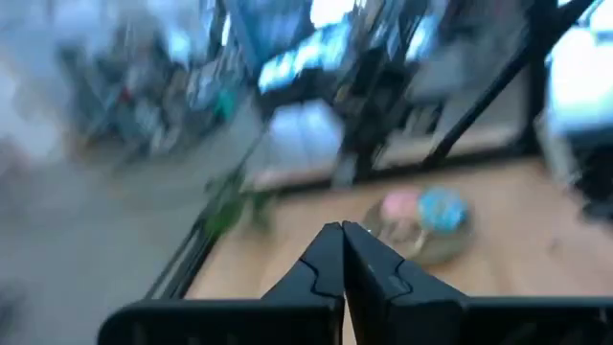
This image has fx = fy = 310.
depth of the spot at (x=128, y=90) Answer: I'd estimate 429.3 cm.
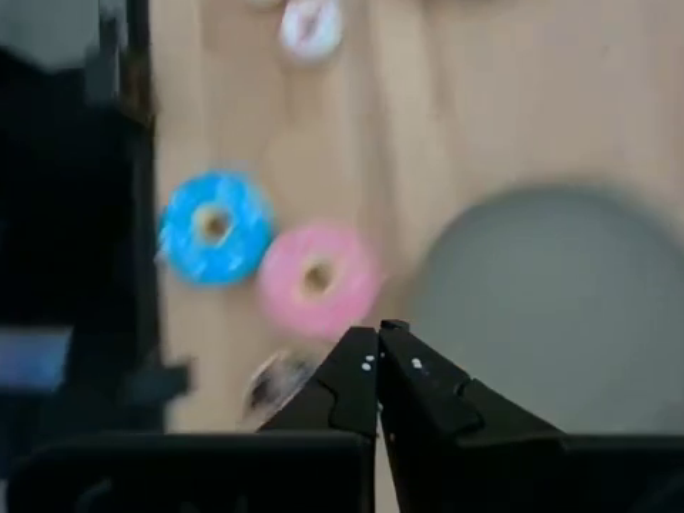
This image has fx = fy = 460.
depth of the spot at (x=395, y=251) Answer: I'd estimate 33.5 cm.
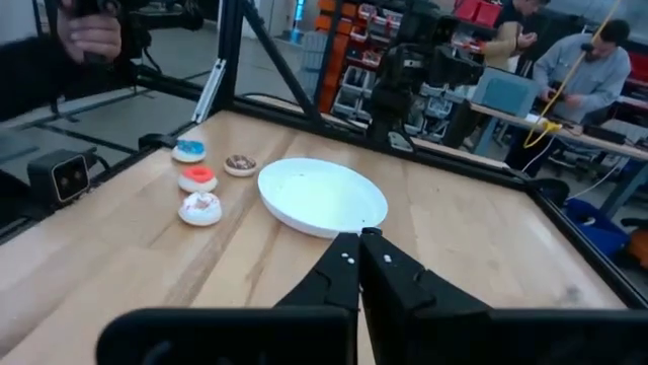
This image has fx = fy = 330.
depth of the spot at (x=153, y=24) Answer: I'd estimate 75.3 cm.
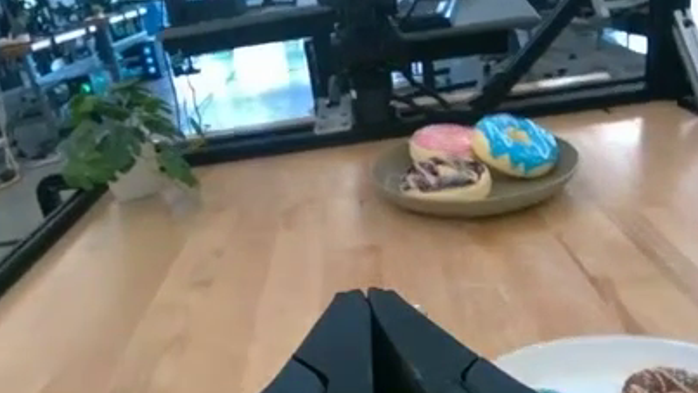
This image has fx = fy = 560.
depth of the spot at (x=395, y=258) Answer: I'd estimate 48.5 cm.
